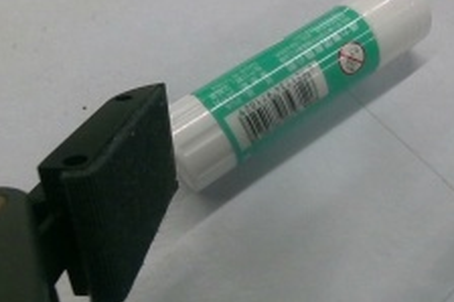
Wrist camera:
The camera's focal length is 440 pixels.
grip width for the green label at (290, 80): 2 centimeters
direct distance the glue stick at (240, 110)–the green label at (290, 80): 2 centimeters
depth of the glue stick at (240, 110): 12 centimeters
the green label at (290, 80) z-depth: 13 centimeters
